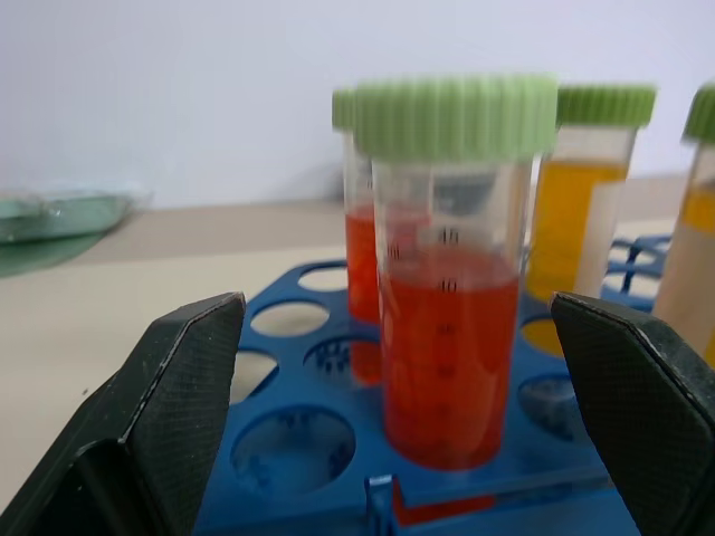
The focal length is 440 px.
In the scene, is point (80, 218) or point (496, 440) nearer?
point (496, 440)

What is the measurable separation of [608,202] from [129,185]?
1.699ft

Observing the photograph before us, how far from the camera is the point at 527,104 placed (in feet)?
0.225

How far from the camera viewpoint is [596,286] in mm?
163

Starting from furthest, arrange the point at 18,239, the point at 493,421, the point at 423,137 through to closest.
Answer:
the point at 18,239
the point at 493,421
the point at 423,137

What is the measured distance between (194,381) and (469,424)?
55 mm

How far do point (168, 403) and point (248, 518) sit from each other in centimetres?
3.7

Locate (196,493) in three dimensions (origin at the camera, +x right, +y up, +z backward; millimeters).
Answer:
(-26, -36, -70)

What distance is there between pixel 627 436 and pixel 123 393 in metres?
0.078

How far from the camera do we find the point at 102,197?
441 millimetres

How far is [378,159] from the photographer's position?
75 millimetres

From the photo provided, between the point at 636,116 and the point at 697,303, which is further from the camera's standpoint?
the point at 636,116

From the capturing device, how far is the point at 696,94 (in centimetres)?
9.7

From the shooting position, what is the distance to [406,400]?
0.308 ft

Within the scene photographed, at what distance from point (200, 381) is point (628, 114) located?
0.475ft

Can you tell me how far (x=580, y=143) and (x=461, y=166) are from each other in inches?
3.74

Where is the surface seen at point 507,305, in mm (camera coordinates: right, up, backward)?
(29, -7, -85)

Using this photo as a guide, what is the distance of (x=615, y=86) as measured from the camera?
0.136m

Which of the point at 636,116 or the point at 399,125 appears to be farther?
the point at 636,116

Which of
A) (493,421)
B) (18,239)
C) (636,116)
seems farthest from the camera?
(18,239)

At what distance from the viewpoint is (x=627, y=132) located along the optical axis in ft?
0.464

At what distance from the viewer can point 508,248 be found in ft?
0.264

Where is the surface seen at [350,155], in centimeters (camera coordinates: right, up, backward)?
(-0.3, 3.6, -13.9)
